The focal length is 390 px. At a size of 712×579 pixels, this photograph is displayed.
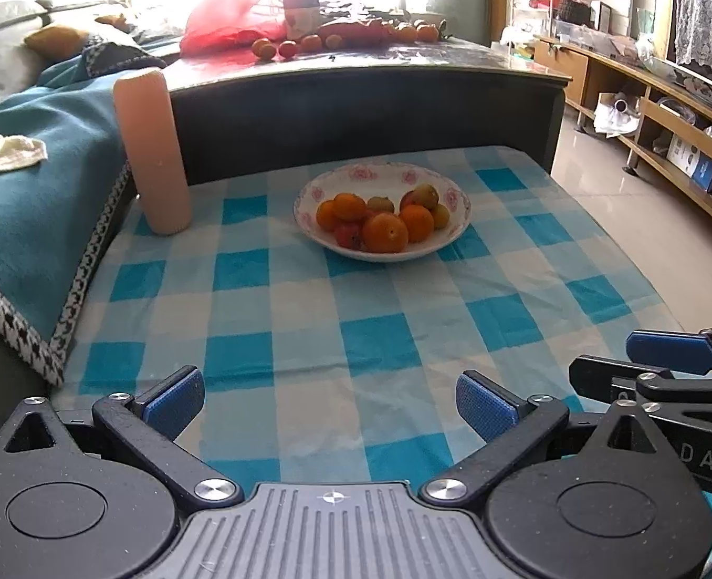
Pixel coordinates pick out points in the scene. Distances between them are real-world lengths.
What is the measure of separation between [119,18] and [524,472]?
201.3cm

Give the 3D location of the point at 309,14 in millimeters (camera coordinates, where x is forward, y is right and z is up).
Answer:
(639, -85, 544)

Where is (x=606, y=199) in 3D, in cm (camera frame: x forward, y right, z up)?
(102.6, 78.8, 27.4)

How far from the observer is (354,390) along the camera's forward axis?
268 millimetres

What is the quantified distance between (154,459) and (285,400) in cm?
20.0

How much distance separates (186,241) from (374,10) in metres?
0.837

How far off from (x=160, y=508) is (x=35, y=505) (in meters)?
0.025

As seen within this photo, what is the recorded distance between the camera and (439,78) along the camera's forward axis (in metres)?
0.439

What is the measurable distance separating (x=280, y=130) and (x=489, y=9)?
9.139 feet

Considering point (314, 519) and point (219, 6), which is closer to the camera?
point (314, 519)

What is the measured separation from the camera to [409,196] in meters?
0.384

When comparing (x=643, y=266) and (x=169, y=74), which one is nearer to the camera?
(x=169, y=74)

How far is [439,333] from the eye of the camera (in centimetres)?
30.3

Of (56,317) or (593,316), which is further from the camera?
(593,316)

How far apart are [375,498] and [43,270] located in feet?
1.050

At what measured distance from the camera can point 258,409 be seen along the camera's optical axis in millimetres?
255

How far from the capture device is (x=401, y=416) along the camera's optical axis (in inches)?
9.91

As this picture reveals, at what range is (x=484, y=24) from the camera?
7.628 ft

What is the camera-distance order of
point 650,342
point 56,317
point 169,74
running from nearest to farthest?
point 650,342 < point 56,317 < point 169,74

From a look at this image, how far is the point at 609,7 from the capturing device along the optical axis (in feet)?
3.989

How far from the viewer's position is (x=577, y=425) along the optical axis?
0.085m

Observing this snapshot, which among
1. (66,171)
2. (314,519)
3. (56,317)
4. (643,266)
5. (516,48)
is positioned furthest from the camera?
(516,48)

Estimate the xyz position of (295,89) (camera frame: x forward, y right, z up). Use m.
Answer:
(0.419, -0.069, 0.237)
